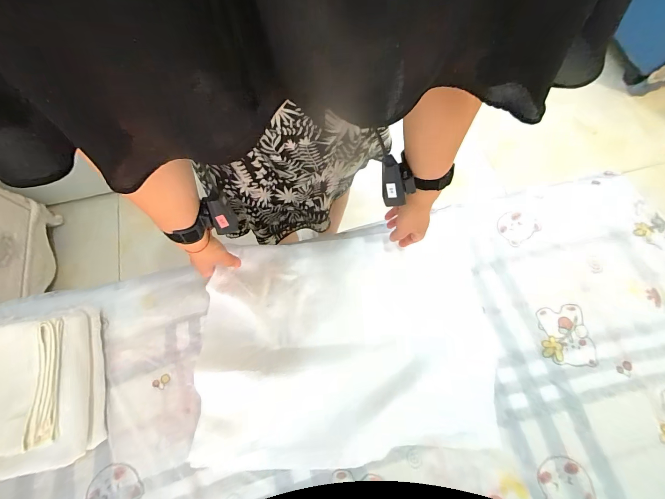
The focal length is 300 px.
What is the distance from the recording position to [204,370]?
526mm

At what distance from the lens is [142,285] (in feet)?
1.963

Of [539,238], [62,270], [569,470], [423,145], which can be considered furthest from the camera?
[62,270]

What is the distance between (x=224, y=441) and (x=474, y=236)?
613 millimetres

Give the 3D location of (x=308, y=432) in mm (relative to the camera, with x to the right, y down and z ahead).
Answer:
(-39, 299, 489)

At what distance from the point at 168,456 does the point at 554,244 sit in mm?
834

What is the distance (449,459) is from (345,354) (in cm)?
23.8

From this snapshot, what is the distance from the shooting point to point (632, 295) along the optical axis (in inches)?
23.44

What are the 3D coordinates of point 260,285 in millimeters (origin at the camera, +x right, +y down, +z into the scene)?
(-144, 71, 596)

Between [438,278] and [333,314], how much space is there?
22.9 centimetres

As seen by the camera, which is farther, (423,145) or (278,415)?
(278,415)

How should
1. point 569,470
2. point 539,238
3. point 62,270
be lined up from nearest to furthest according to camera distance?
point 569,470, point 539,238, point 62,270

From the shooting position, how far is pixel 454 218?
0.680 m

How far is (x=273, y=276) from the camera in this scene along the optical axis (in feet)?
1.972

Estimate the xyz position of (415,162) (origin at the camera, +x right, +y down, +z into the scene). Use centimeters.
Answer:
(11.4, -11.9, 41.2)

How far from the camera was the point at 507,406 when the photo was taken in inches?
20.72

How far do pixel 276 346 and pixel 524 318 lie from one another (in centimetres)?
47.9

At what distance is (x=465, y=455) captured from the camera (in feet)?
1.643

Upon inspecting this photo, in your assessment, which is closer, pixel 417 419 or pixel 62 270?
pixel 417 419

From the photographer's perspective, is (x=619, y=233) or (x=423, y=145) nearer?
(x=423, y=145)

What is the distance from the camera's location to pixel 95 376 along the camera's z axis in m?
0.503

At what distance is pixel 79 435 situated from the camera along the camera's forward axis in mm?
461

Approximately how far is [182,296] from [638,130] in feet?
6.412
